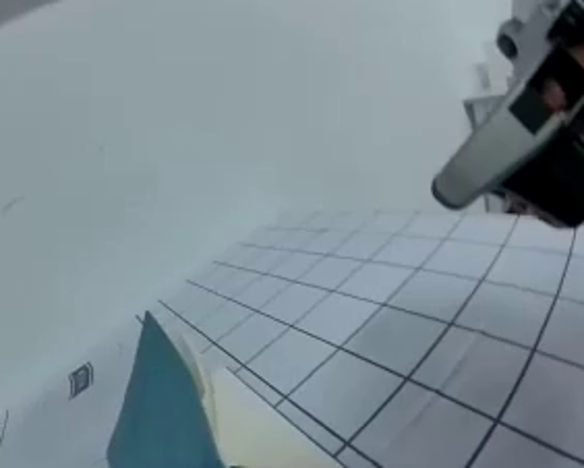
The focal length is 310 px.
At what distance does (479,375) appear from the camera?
19.5 cm

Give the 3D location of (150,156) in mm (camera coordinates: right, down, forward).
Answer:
(-239, -146, 523)

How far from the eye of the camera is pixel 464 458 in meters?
0.145

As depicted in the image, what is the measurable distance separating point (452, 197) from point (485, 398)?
0.128 meters

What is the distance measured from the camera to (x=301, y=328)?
0.315 m

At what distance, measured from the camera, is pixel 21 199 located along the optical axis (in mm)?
386

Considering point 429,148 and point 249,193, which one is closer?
point 249,193

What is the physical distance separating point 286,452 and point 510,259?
0.920 feet

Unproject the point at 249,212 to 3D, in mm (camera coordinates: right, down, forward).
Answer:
(-86, -46, 655)

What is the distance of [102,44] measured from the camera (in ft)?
1.519

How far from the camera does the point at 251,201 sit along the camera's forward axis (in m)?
0.657

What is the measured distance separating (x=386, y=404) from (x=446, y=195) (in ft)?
0.469

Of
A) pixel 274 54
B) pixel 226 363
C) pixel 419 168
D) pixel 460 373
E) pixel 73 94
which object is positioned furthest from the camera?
pixel 419 168

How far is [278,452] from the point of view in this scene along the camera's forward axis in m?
0.176

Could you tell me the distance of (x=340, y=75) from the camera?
0.810m

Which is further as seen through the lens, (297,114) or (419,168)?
(419,168)

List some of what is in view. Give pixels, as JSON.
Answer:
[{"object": "blue cover", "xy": [164, 421]}]

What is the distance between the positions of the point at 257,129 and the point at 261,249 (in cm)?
26.2
